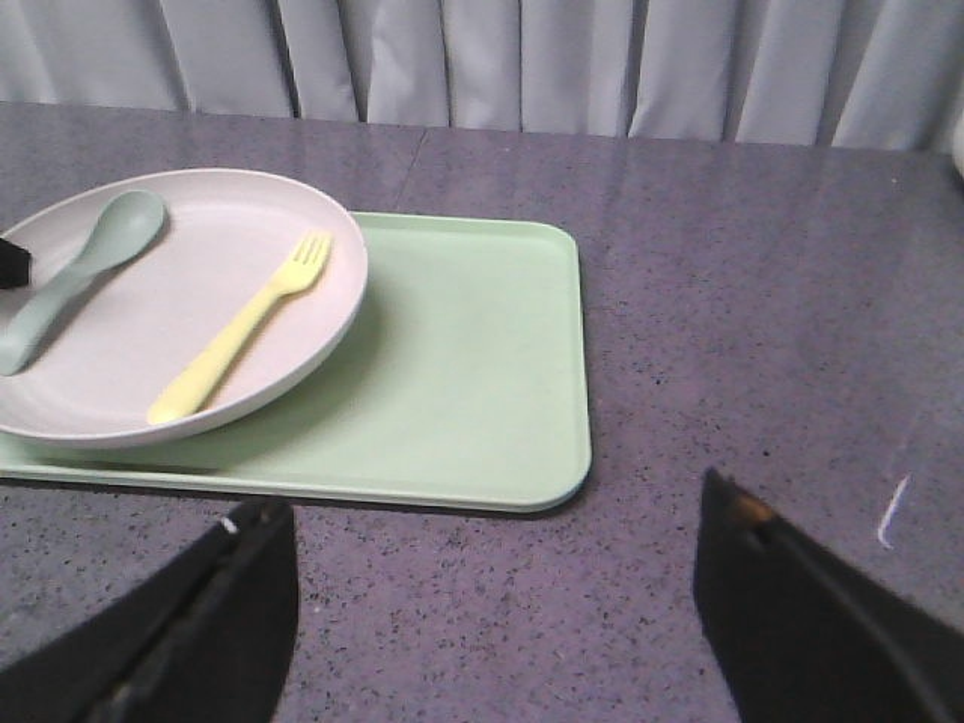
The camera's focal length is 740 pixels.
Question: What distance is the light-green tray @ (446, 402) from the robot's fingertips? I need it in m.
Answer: about 0.281 m

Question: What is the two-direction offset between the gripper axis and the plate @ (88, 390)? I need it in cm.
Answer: left: 21.2 cm, down: 9.2 cm

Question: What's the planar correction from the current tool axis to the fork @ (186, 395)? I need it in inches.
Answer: left: 6.3 in, down: 3.7 in

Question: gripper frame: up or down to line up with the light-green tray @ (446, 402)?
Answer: down

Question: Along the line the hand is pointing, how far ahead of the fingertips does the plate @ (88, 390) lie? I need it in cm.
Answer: about 26.4 cm

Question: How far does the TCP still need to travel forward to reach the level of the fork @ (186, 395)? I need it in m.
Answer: about 0.261 m

